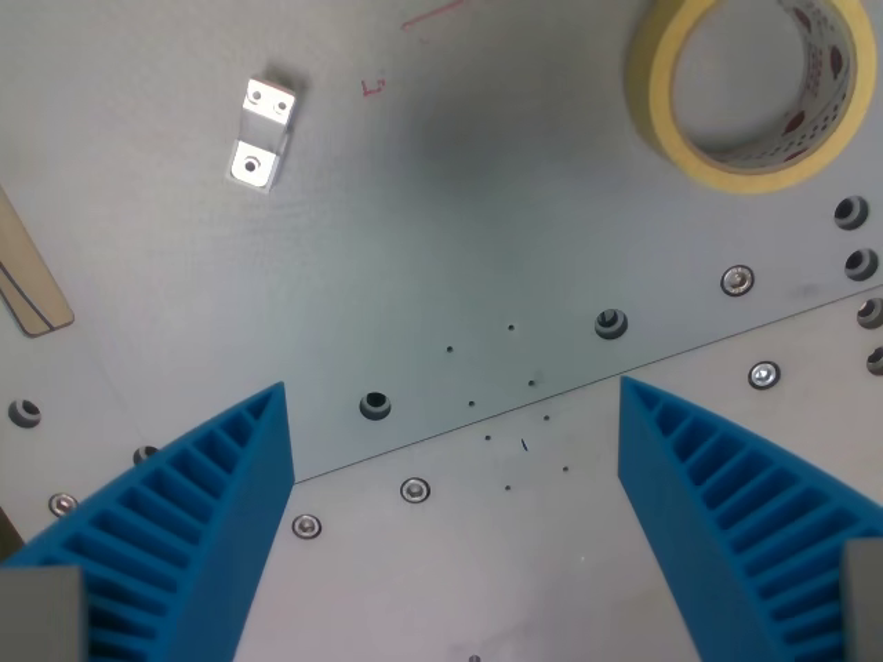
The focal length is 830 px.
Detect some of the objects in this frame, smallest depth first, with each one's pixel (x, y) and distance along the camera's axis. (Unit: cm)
1. yellow masking tape roll: [838, 86], 37.4 cm
2. silver metal bracket: [268, 108], 37.9 cm
3. brown wooden strip: [28, 288], 43.9 cm

